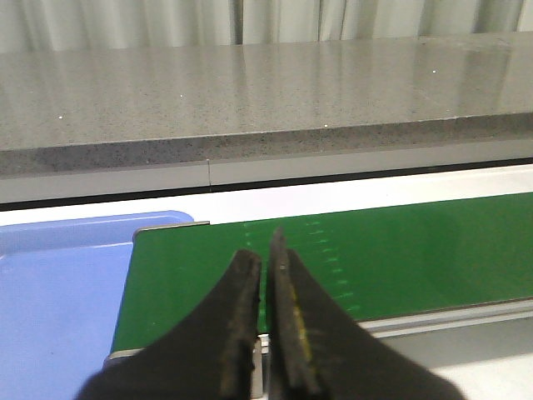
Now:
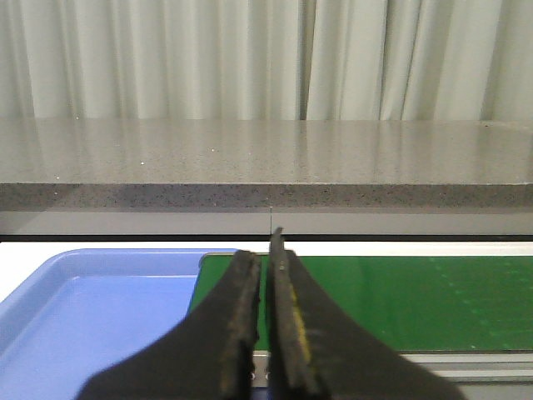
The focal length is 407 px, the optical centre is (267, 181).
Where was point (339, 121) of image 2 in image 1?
[277, 44]
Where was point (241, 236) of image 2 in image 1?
[180, 190]
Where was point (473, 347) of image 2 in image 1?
[397, 312]
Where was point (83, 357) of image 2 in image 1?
[21, 350]
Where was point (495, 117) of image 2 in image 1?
[432, 31]
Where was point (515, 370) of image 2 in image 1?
[435, 327]
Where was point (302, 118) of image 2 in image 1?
[238, 42]
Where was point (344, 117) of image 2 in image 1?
[283, 39]
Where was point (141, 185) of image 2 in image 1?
[60, 148]
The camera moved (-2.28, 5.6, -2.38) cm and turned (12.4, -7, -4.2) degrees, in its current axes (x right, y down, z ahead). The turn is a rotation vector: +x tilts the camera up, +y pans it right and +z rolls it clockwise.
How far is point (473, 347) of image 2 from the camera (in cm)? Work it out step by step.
Same point in image 1: (397, 312)
Lens distortion: small
Corrected for the turn = (397, 312) rotated by (-12.4, 7, 4.2) degrees = (457, 442)
Disparity in y = 442 - 347 = 95 px
Pixels from centre = 442 - 181 = 261 px
Depth = (focal length * move down - pixels from centre * move ahead) / disparity = (407 * 5.6 - 261 * (-2.38)) / 95 = (2279.2 - (-621.18)) / 95 = 2900.38 / 95 = 30.5 cm
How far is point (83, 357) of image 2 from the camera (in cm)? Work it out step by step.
Same point in image 1: (21, 350)
Lens distortion: small
Corrected for the turn = (21, 350) rotated by (-12.4, 7, 4.2) degrees = (46, 430)
Disparity in y = 430 - 357 = 73 px
Pixels from centre = 430 - 181 = 249 px
Depth = (focal length * move down - pixels from centre * move ahead) / disparity = (407 * 5.6 - 249 * (-2.38)) / 73 = (2279.2 - (-592.62)) / 73 = 2871.82 / 73 = 39.3 cm
